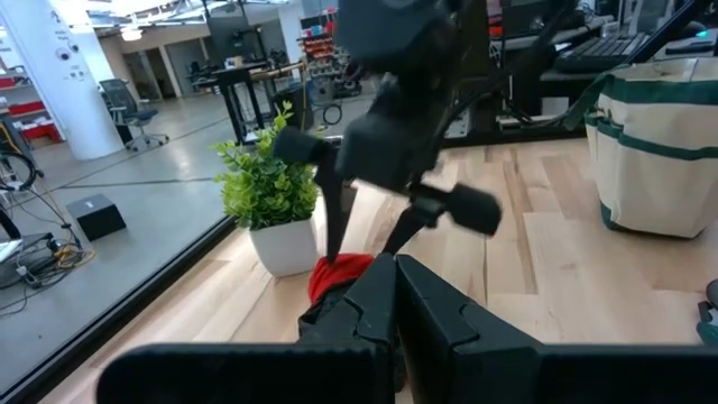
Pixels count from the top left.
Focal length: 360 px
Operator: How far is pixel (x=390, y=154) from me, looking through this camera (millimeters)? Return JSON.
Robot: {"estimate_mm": 221}
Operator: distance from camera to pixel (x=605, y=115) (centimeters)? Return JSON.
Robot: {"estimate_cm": 34.8}
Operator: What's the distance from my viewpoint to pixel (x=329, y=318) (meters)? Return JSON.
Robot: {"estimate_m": 0.067}
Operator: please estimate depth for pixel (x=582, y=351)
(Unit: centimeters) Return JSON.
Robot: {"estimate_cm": 3.5}
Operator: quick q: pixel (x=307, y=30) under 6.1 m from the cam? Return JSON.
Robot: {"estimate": true}
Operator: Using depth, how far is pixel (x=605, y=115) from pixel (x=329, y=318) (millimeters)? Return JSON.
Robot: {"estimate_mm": 386}
